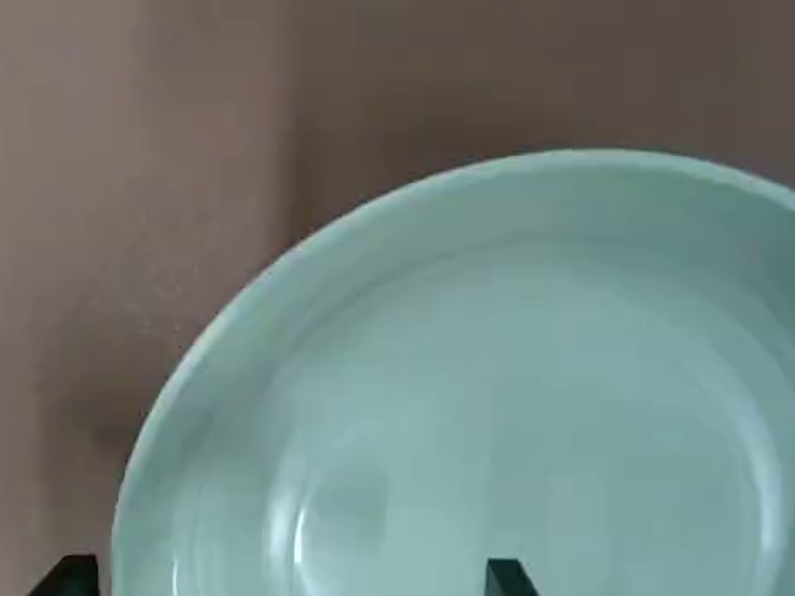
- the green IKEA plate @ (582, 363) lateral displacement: 0.07 metres to the right.
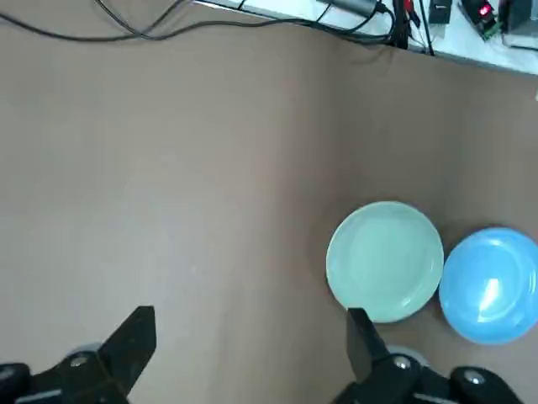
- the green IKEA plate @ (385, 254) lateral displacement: 0.20 metres to the right.
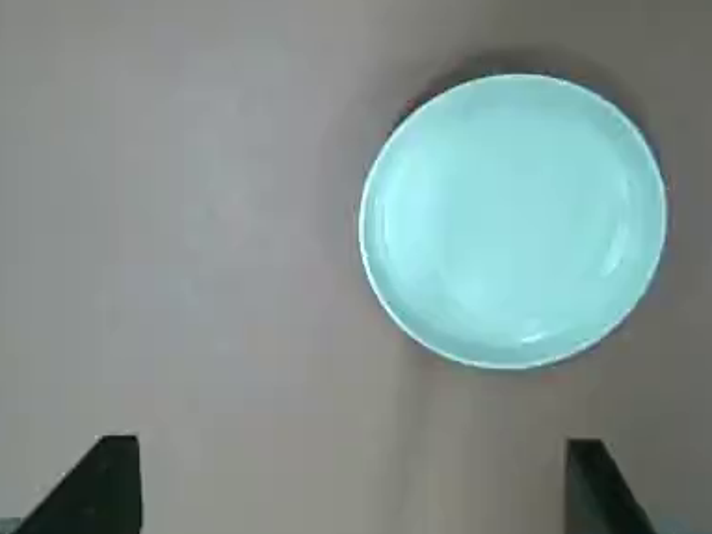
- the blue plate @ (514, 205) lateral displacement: 0.08 metres to the right.
